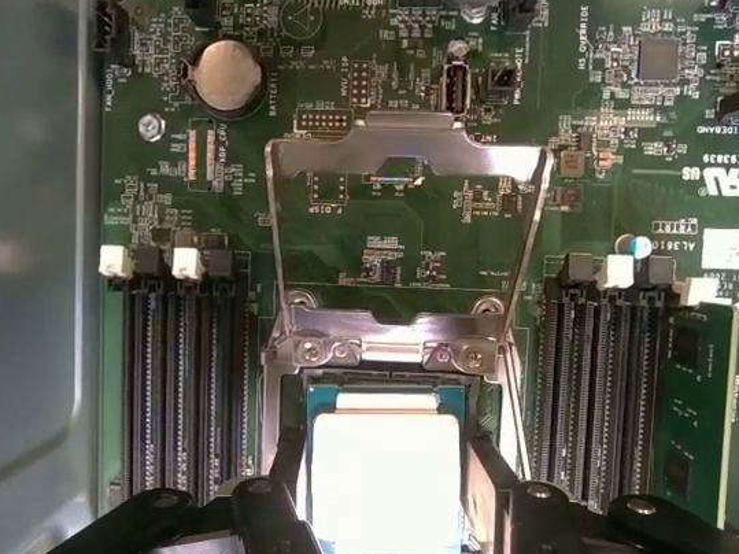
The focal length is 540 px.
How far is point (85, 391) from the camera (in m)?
0.16
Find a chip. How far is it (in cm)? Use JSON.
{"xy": [657, 52], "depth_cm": 15.2}
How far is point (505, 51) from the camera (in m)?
0.15
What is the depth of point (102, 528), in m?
0.09
